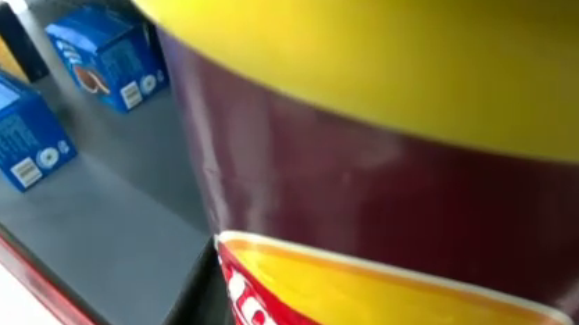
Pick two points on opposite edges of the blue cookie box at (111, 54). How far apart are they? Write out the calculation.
Physical size ≈ 14.4 cm
Edge pixels: (82, 7), (140, 102)
Size in pixels = √((140 − 82)² + (102 − 7)²) = 111 px
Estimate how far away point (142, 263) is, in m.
0.452
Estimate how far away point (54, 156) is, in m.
0.543
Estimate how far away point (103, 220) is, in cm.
49.7
